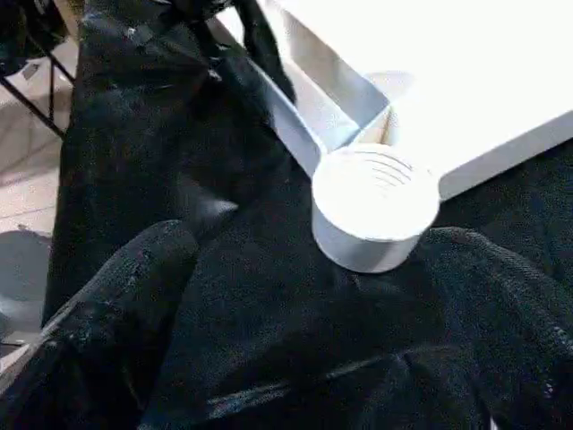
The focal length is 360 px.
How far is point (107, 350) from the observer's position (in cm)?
6.1

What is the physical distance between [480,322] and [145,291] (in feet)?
0.231

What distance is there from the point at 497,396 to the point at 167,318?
7.0 cm

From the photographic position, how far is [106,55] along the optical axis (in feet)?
0.934

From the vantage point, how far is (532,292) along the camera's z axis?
65mm

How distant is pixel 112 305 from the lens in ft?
0.208

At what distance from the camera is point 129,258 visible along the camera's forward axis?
0.074m

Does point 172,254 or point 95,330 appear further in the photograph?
point 172,254

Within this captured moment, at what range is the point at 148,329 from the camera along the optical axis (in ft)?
0.235

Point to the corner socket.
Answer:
(375, 204)

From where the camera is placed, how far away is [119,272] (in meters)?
0.070

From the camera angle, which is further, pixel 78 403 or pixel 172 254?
pixel 172 254

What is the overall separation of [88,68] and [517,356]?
0.326 meters

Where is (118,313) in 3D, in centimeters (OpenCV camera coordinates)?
(-3.0, 1.7, 6.4)

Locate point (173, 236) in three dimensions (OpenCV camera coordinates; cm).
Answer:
(-2.7, 0.4, 8.5)

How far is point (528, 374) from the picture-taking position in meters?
0.063

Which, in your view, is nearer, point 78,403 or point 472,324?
point 78,403
